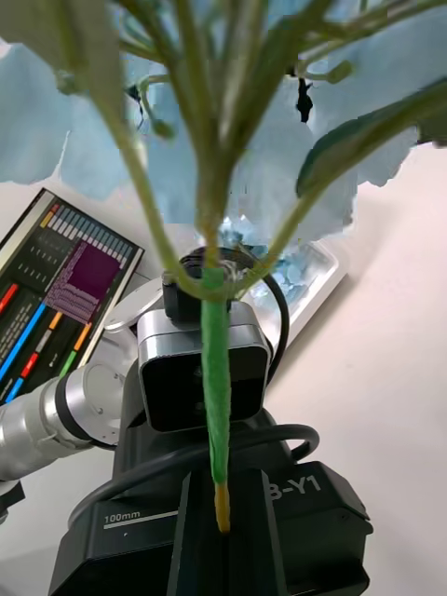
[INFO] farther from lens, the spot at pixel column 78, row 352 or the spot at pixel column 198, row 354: the spot at pixel column 78, row 352
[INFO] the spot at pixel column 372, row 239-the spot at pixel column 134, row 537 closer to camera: the spot at pixel column 134, row 537
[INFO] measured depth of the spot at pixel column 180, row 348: 11.6cm
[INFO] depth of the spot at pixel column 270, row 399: 58.7cm
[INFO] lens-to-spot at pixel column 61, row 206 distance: 197.8cm
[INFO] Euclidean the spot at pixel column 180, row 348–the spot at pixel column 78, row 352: 186.2cm
